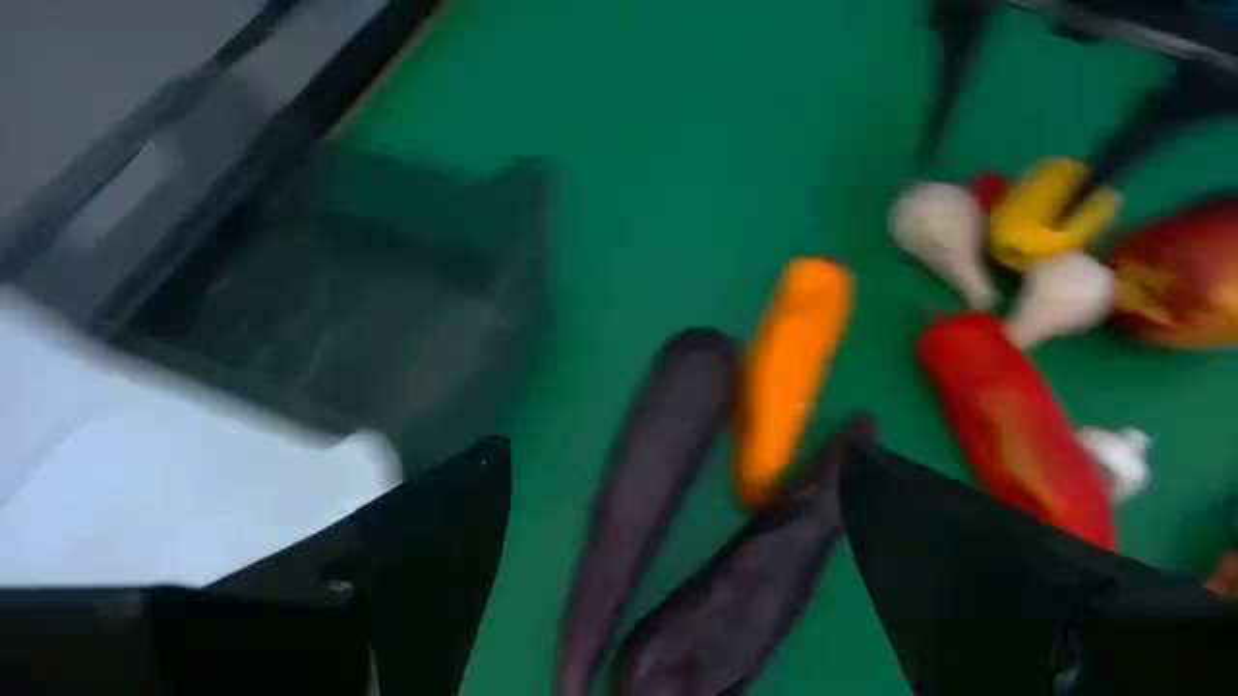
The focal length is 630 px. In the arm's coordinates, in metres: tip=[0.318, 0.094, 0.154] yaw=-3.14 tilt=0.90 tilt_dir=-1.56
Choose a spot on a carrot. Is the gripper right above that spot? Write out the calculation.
Carrot: pixel (805, 319)
Spot straight below the gripper: (655, 607)
Offset right in the picture: about 0.069 m
Offset up in the picture: about 0.119 m
Picture right, in the arm's axes = (cos(yaw), sin(yaw)) = (cos(-3.14), sin(-3.14)) = (-1.000, -0.002)
Picture up, in the arm's axes = (-sin(yaw), cos(yaw)) = (0.002, -1.000)
Move = offset right * picture right + offset up * picture up = 0.069 * (-1.000, -0.002) + 0.119 * (0.002, -1.000) = (-0.069, -0.119) m
Target = tip + move = (0.318, 0.094) + (-0.069, -0.119) = (0.249, -0.025) m
Length of the move = sqrt((-0.069)^2 + (-0.119)^2) = 0.138 m
Lined up (within 0.02 m)? 0.138 >= 0.02, so no
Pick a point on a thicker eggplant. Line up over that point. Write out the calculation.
Thicker eggplant: pixel (681, 412)
Spot straight below the gripper: (655, 607)
Offset right in the picture: about 0.012 m
Offset up in the picture: about 0.072 m
Picture right, in the arm's axes = (cos(yaw), sin(yaw)) = (cos(-3.14), sin(-3.14)) = (-1.000, -0.002)
Picture up, in the arm's axes = (-sin(yaw), cos(yaw)) = (0.002, -1.000)
Move = offset right * picture right + offset up * picture up = 0.012 * (-1.000, -0.002) + 0.072 * (0.002, -1.000) = (-0.012, -0.072) m
Target = tip + move = (0.318, 0.094) + (-0.012, -0.072) = (0.306, 0.022) m
Length of the move = sqrt((-0.012)^2 + (-0.072)^2) = 0.073 m
Already lined up (within 0.02 m)? 0.073 >= 0.02, so no
